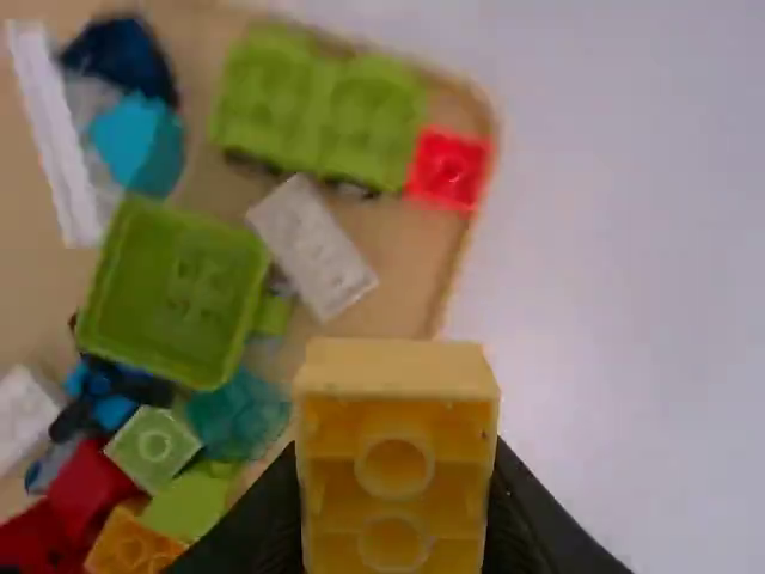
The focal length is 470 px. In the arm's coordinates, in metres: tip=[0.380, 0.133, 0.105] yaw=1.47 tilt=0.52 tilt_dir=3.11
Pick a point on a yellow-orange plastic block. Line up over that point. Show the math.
Yellow-orange plastic block: pixel (395, 450)
Spot straight below the gripper: (395, 461)
Offset right in the image ≈ 0.000 m
Offset up in the image ≈ 0.008 m
Image right, in the arm's axes = (cos(yaw), sin(yaw)) = (cos(1.47), sin(1.47)) = (0.101, 0.995)
Image up, in the arm's axes = (-sin(yaw), cos(yaw)) = (-0.995, 0.101)
Move = offset right * image right + offset up * image up = 0.000 * (0.101, 0.995) + 0.008 * (-0.995, 0.101) = (-0.008, 0.001) m
Target = tip + move = (0.380, 0.133) + (-0.008, 0.001) = (0.372, 0.134) m
Length of the move = sqrt((-0.008)^2 + 0.001^2) = 0.008 m
Already lined up (within 0.02 m)? 0.008 < 0.02, so yes
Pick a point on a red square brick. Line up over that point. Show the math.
Red square brick: pixel (450, 170)
Spot straight below the gripper: (395, 461)
Offset right in the image ≈ 0.020 m
Offset up in the image ≈ 0.096 m
Image right, in the arm's axes = (cos(yaw), sin(yaw)) = (cos(1.47), sin(1.47)) = (0.101, 0.995)
Image up, in the arm's axes = (-sin(yaw), cos(yaw)) = (-0.995, 0.101)
Move = offset right * image right + offset up * image up = 0.020 * (0.101, 0.995) + 0.096 * (-0.995, 0.101) = (-0.094, 0.030) m
Target = tip + move = (0.380, 0.133) + (-0.094, 0.030) = (0.286, 0.163) m
Length of the move = sqrt((-0.094)^2 + 0.030^2) = 0.099 m
Already lined up (within 0.02 m)? 0.099 >= 0.02, so no
